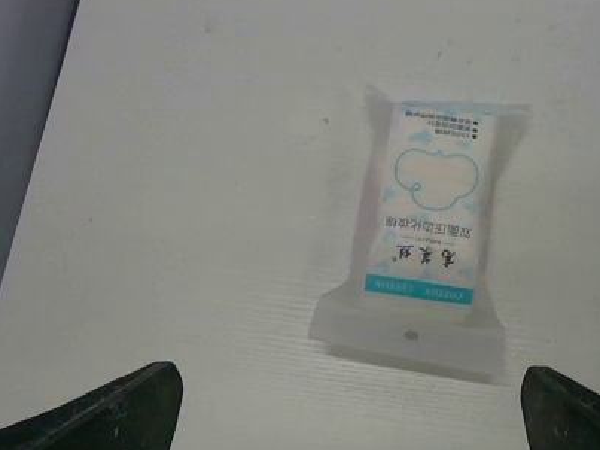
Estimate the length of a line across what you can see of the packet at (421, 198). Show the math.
Actual span ≈ 15.2 cm
Edge pixels: (405, 358), (432, 104)
Span in the image = sqrt((432 - 405)^2 + (358 - 104)^2) = 255 px
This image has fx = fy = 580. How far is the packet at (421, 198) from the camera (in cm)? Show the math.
Depth = focal length * actual span / span in the image = 580 * 15.2 / 255 = 34.6 cm
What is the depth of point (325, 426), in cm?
34.9
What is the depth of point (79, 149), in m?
0.394
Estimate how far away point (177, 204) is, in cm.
38.1
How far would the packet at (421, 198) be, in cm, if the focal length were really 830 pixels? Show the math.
Depth = focal length * actual span / span in the image = 830 * 15.2 / 255 = 49.5 cm
